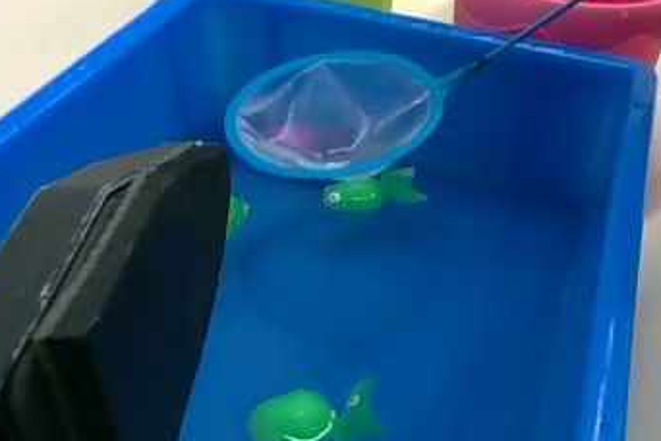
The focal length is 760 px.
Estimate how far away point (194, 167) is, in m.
0.082
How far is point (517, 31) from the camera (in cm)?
28.7
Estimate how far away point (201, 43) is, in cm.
31.4
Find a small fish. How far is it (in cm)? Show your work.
Pixel: (354, 194)
Edges: (323, 200), (413, 185)
Span in the image = √((413 − 323)² + (200 − 185)²) = 91 px
True span ≈ 3.8 cm
Distance = focal length × true span ÷ span in the image = 760 × 3.8 ÷ 91 = 31.7 cm
